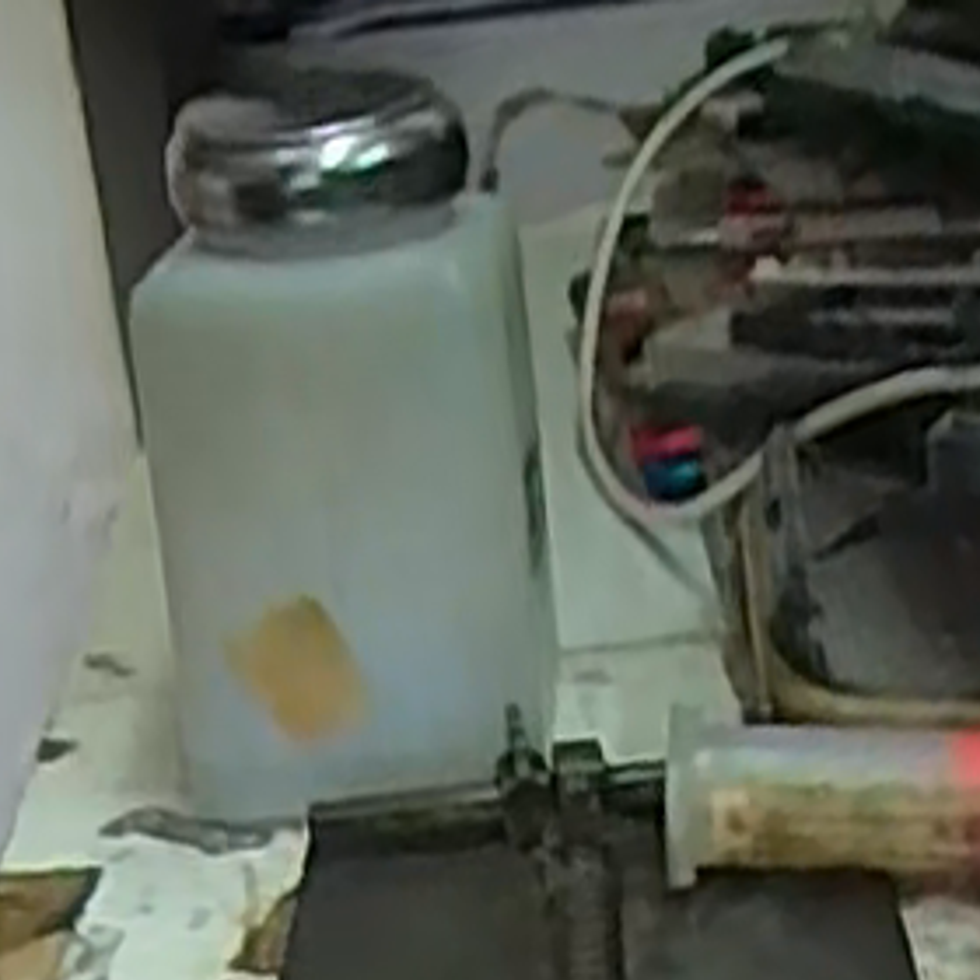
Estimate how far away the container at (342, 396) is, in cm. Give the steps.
Opposite edges: (299, 71), (380, 792)
Real size ≈ 10.6 cm
Size in the image = √((380 - 299)² + (792 - 71)²) = 726 px
Focal length ≈ 2260 px
Depth = focal length · real size / size in the image = 2260 · 10.6 / 726 = 33.0 cm
